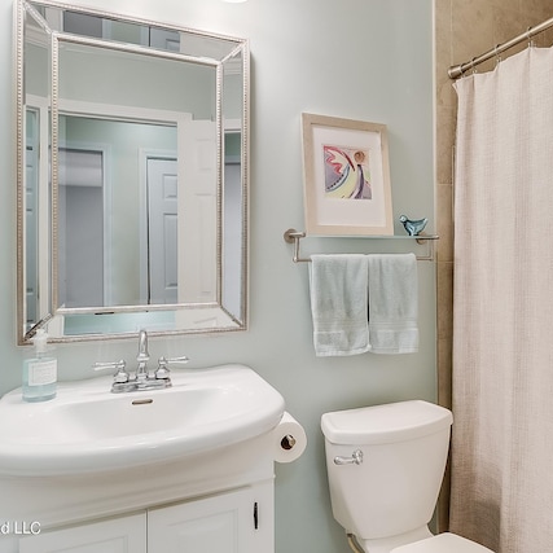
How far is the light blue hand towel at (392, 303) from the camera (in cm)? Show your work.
Edges: (393, 254), (392, 354)
Actual size ≈ 35.3 cm
Size in pixels = √((393 − 392)² + (354 − 254)²) = 100 px
Focal length ≈ 440 px
Depth = focal length × actual size ÷ size in pixels = 440 × 35.3 ÷ 100 = 155.3 cm
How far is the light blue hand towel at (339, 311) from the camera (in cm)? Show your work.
Edges: (338, 254), (340, 356)
Actual size ≈ 34.4 cm
Size in pixels = √((340 − 338)² + (356 − 254)²) = 102 px
Depth = focal length × actual size ÷ size in pixels = 440 × 34.4 ÷ 102 = 148.4 cm
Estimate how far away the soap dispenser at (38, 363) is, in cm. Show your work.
Edges: (40, 329), (39, 401)
Actual size ≈ 17.7 cm
Size in pixels = √((40 − 39)² + (401 − 329)²) = 72 px
Depth = focal length × actual size ÷ size in pixels = 440 × 17.7 ÷ 72 = 108.2 cm
